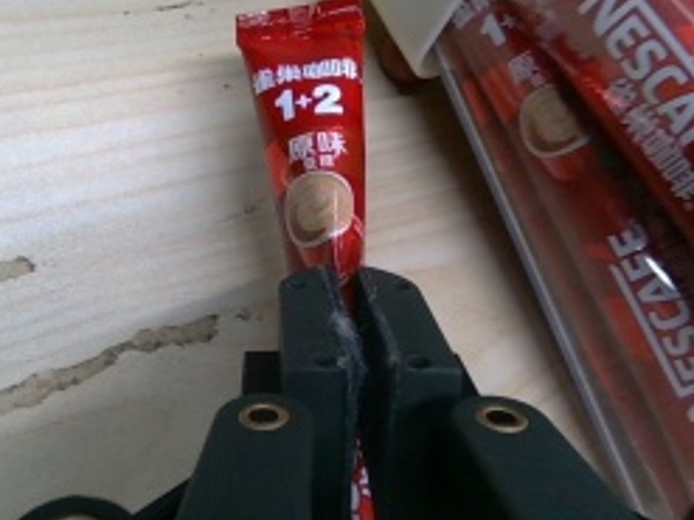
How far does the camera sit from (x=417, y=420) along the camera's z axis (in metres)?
0.077

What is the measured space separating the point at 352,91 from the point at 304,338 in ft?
0.157

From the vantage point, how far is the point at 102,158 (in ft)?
0.416

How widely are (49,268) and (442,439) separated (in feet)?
0.267

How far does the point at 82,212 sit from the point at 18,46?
1.71 inches

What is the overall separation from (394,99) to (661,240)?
0.078m

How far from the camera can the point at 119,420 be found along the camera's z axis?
0.107m

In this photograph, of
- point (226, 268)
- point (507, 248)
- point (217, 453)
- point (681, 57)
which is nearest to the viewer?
point (217, 453)

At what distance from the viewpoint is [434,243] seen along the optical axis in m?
0.152

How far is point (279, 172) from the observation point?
0.107 meters

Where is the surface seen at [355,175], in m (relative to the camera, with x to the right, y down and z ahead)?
(0.001, -0.014, 0.107)

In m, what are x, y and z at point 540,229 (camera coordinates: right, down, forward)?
(0.041, -0.006, 0.134)

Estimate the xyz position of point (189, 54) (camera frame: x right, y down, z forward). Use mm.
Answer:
(-39, -50, 147)

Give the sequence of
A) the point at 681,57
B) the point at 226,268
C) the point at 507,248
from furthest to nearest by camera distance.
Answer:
the point at 507,248, the point at 226,268, the point at 681,57

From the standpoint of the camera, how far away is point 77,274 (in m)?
0.115

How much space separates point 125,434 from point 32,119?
2.73 inches

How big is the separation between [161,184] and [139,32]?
0.138ft

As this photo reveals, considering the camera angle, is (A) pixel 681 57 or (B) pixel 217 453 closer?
(B) pixel 217 453

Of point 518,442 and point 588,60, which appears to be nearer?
point 518,442

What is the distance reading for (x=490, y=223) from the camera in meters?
0.161

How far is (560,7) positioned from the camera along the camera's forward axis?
0.380 ft

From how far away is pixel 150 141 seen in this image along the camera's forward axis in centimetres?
13.3

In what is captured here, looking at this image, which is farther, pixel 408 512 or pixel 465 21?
pixel 465 21
